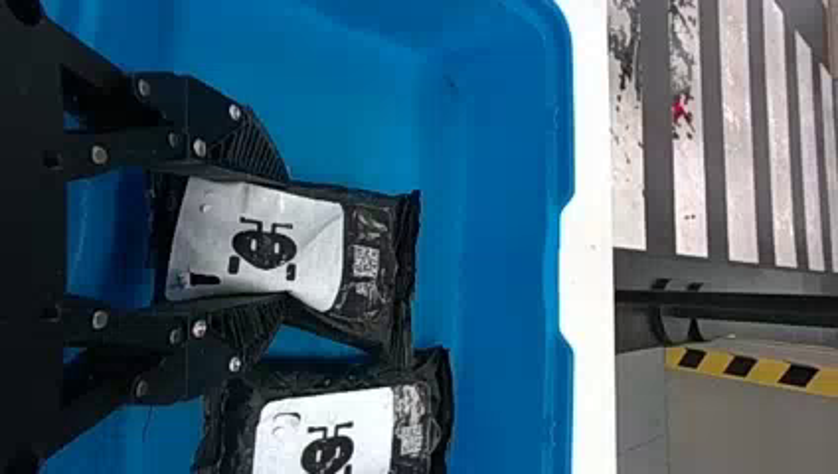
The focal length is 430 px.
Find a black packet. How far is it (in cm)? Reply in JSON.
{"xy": [295, 417], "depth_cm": 18.5}
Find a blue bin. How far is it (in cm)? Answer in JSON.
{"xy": [408, 93], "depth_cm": 27.4}
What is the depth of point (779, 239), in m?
3.32
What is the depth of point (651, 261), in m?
2.03
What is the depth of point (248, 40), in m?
0.21
